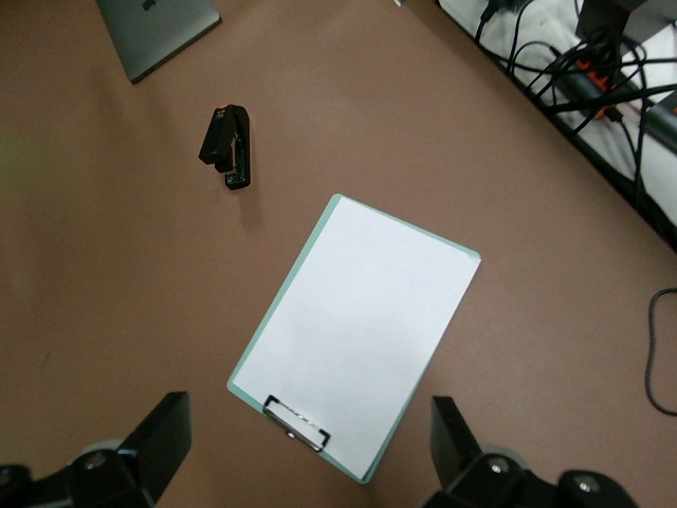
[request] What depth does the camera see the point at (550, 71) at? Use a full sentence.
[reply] The z-distance from the camera to the point at (550, 71) is 20.8 inches.
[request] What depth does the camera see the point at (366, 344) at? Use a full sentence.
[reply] The z-distance from the camera to the point at (366, 344) is 20.3 inches.
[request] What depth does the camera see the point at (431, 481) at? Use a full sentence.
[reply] The z-distance from the camera to the point at (431, 481) is 17.9 inches.
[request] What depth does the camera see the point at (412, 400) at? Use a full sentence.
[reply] The z-distance from the camera to the point at (412, 400) is 19.0 inches.
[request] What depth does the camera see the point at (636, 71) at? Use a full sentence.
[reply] The z-distance from the camera to the point at (636, 71) is 19.8 inches.
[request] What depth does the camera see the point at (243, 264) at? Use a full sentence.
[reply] The z-distance from the camera to the point at (243, 264) is 23.5 inches.
